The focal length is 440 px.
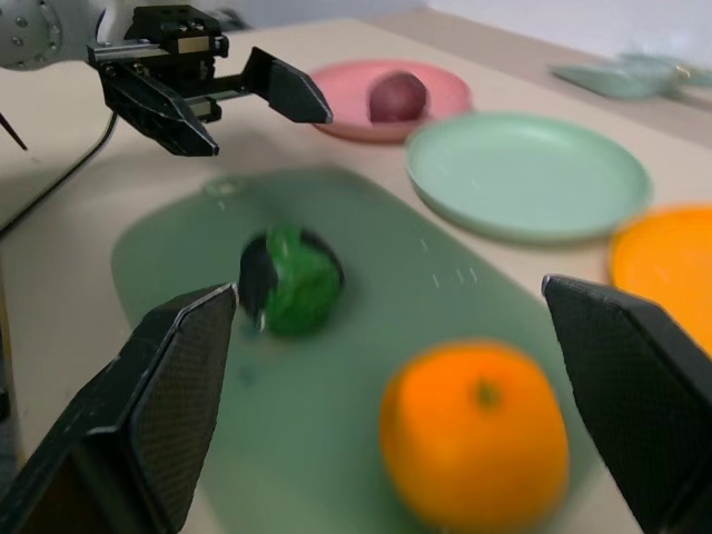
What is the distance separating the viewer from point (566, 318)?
91mm

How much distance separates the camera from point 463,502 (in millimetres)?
147

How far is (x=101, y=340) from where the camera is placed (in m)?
0.246

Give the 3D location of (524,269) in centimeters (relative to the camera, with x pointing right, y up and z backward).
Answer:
(11.6, -0.3, -29.2)

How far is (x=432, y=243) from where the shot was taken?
313 mm

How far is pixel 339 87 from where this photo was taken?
0.527 meters

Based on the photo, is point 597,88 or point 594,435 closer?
point 594,435

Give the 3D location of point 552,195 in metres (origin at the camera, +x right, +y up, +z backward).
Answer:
(0.163, 0.057, -0.353)

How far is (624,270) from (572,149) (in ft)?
0.544

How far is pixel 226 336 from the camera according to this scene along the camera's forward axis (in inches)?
3.64

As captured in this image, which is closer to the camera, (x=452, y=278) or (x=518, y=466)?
(x=518, y=466)

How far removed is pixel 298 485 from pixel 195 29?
0.250 metres

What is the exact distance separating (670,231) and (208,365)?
34.2 centimetres

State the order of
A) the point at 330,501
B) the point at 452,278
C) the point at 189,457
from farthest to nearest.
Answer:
1. the point at 452,278
2. the point at 330,501
3. the point at 189,457

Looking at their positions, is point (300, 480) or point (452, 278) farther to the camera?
point (452, 278)

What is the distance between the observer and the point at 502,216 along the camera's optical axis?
1.098 feet

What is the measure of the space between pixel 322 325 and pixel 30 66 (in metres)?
0.248

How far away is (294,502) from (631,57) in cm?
70.3

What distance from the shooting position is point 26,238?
1.032ft

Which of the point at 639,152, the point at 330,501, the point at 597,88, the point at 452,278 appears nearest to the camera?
the point at 330,501

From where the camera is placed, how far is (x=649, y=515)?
0.221ft

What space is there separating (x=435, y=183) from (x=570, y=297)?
0.294 metres

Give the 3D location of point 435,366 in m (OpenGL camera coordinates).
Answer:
(0.033, -0.039, -0.169)
